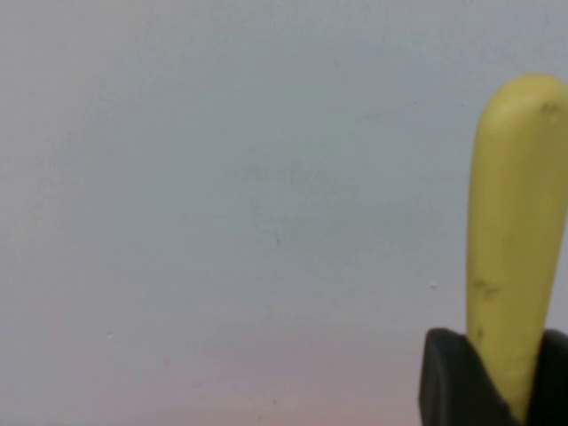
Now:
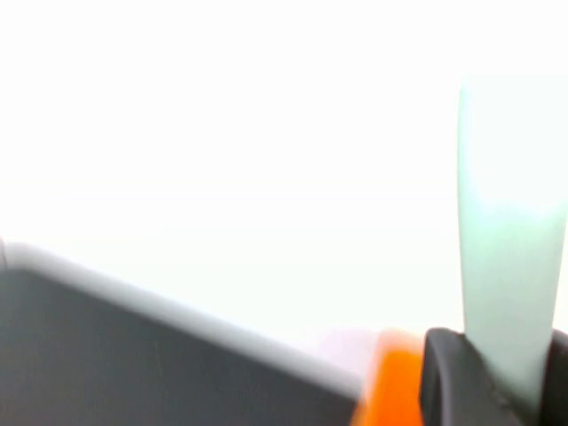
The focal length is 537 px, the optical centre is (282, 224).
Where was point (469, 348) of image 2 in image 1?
on the gripper
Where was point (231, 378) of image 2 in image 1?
out of view
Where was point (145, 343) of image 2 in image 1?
out of view
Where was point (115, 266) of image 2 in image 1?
out of view
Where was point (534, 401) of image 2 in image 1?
on the gripper
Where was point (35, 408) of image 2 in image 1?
out of view
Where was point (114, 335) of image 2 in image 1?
out of view
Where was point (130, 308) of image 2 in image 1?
out of view
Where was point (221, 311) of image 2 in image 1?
out of view
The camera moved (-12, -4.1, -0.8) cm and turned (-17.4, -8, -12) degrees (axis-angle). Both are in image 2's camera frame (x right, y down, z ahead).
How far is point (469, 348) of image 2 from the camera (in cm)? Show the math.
Match in image 1: it moves with the camera, so can't triangulate
Depth by eye ≈ 10.5 cm
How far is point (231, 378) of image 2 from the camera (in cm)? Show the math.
Match in image 1: out of view, so can't triangulate
Depth by eye ≈ 46.3 cm
